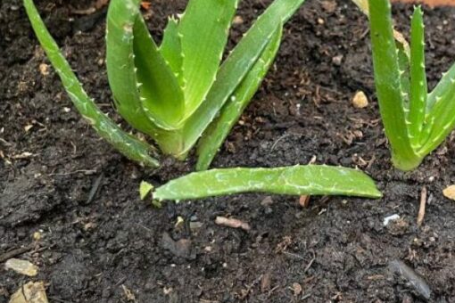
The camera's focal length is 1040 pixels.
distance between the surface at (8,7) and the aloe leaf lying on soil seen at (270,184)	215 mm
distant one of the surface at (420,5), the aloe leaf lying on soil seen at (270,184)	the surface at (420,5)
nearer the camera, the surface at (310,255) or the surface at (8,7)	the surface at (310,255)
the surface at (450,111) observed depth	474 mm
